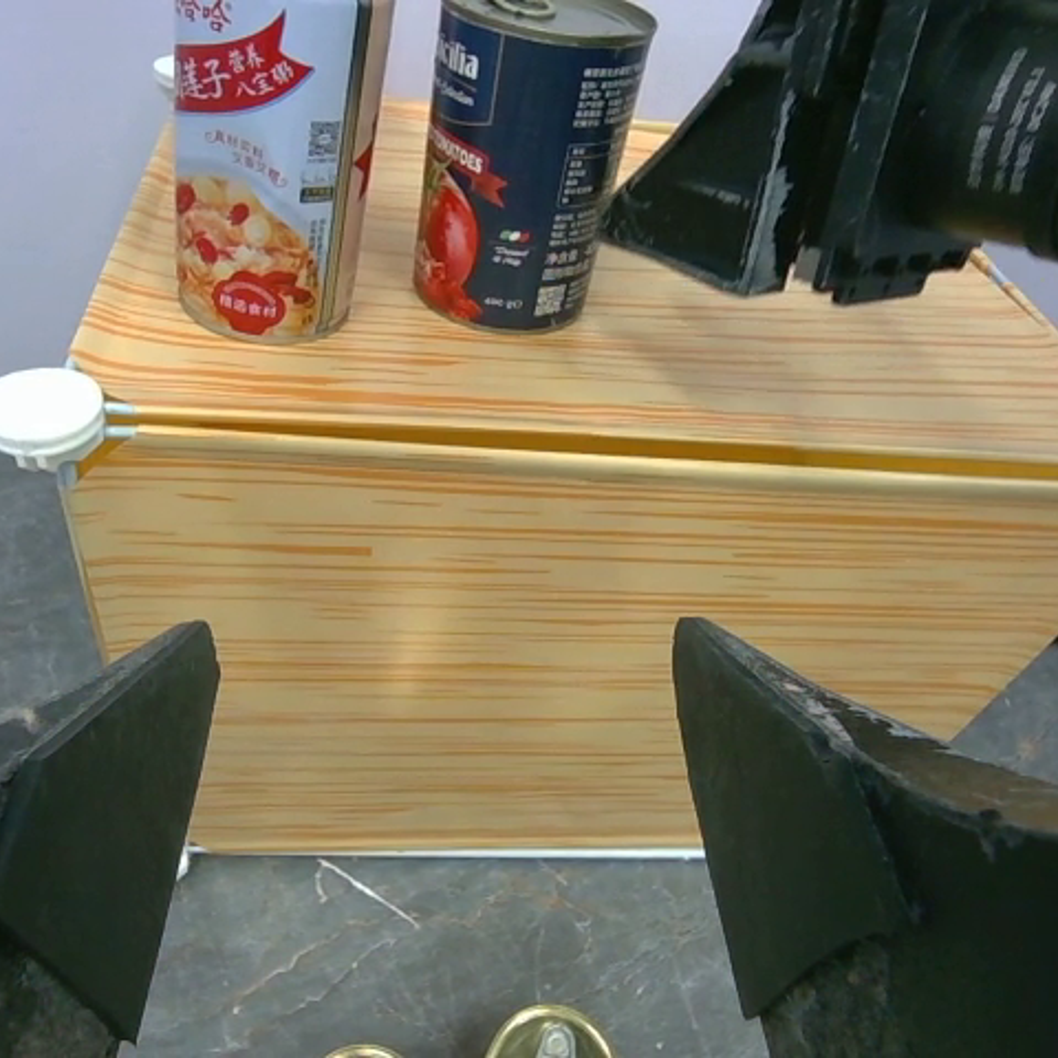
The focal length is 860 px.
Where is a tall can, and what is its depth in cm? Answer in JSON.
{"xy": [536, 76], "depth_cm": 27.4}
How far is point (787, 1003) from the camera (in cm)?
9.7
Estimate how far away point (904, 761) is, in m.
0.084
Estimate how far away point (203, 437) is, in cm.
26.6
